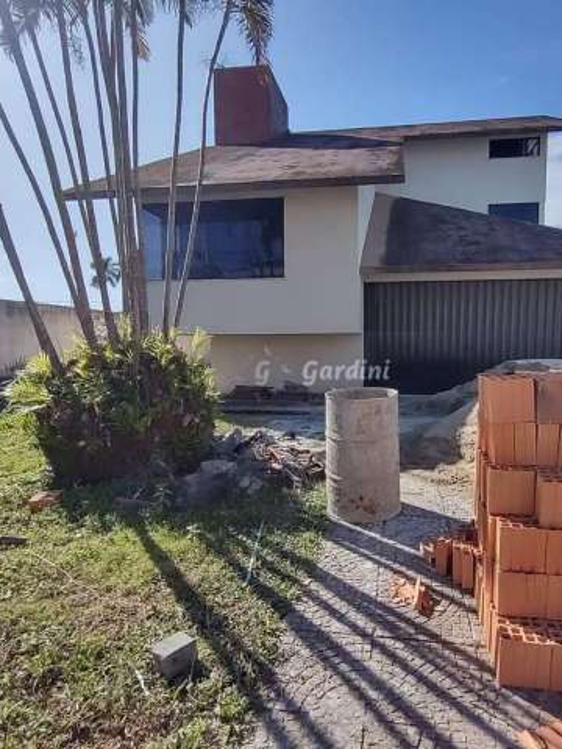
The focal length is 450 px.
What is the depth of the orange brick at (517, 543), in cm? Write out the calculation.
Edge pixels: (519, 522), (519, 572)
Real size ≈ 25.0 cm
Size in pixels = 572 − 522 = 50 px
Distance from the camera = focal length × real size ÷ size in pixels = 450 × 25.0 ÷ 50 = 225.0 cm
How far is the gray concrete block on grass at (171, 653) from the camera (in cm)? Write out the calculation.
Edge pixels: (154, 663), (198, 647)
Real size ≈ 22.8 cm
Size in pixels = √((198 − 154)² + (663 − 647)²) = 47 px
Distance from the camera = focal length × real size ÷ size in pixels = 450 × 22.8 ÷ 47 = 218.3 cm
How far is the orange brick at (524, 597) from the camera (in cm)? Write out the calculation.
Edge pixels: (493, 594), (547, 594)
Real size ≈ 26.5 cm
Size in pixels = 547 − 493 = 54 px
Distance from the camera = focal length × real size ÷ size in pixels = 450 × 26.5 ÷ 54 = 220.8 cm
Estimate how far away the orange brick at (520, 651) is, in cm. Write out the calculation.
Edge pixels: (523, 623), (523, 688)
Real size ≈ 30.8 cm
Size in pixels = 688 − 623 = 65 px
Distance from the camera = focal length × real size ÷ size in pixels = 450 × 30.8 ÷ 65 = 213.2 cm
